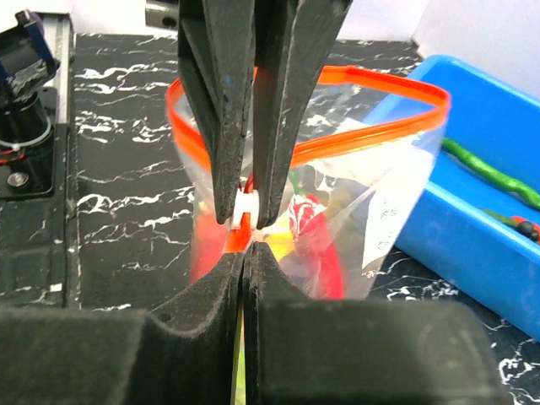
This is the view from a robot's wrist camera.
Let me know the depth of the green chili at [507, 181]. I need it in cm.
55.4 cm
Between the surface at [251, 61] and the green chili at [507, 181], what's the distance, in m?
0.572 m
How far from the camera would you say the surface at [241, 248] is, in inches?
5.3 in
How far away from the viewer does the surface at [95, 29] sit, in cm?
65.0 cm
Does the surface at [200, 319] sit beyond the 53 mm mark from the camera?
yes
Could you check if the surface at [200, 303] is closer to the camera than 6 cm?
no
